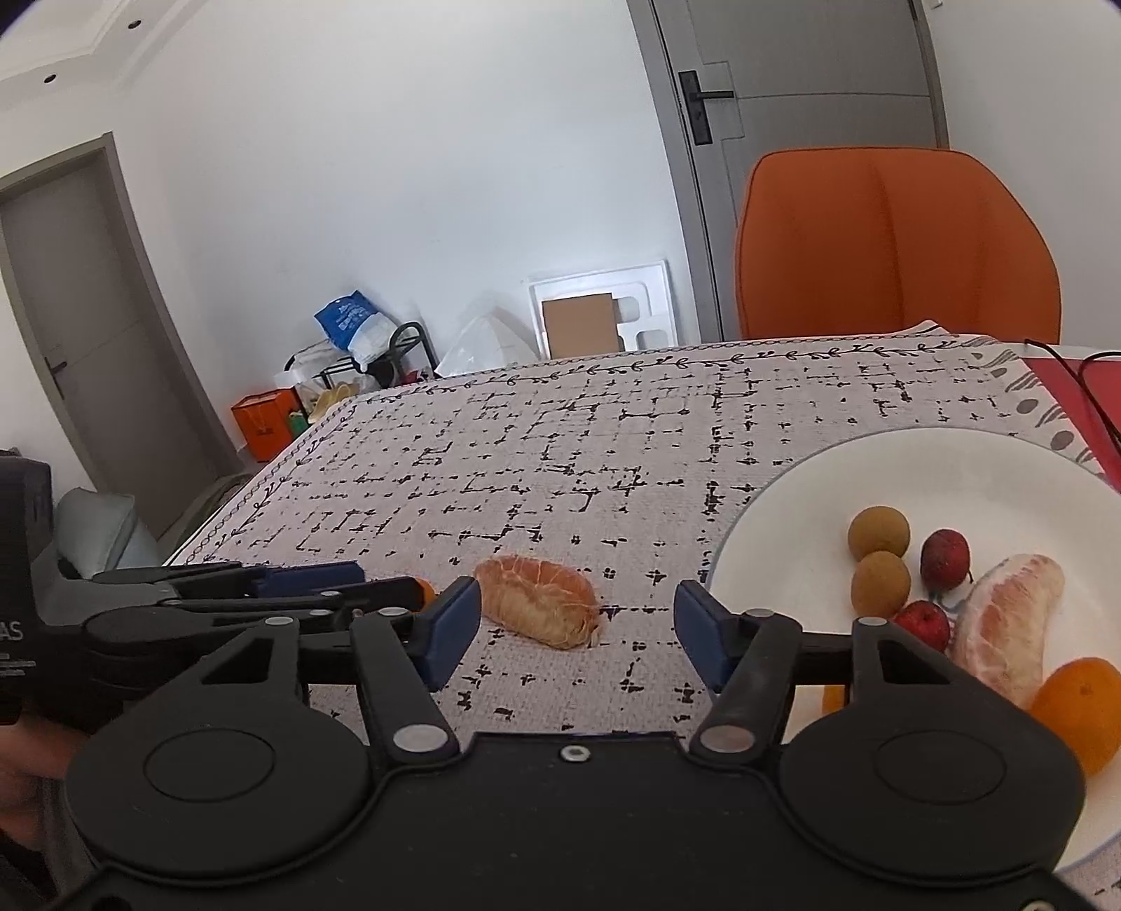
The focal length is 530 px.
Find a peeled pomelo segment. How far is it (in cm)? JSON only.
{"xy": [539, 599], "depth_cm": 22.3}
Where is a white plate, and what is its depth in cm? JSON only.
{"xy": [1009, 495], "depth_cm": 17.8}
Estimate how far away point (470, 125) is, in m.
1.413
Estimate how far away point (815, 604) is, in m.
0.187
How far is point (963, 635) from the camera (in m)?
0.139
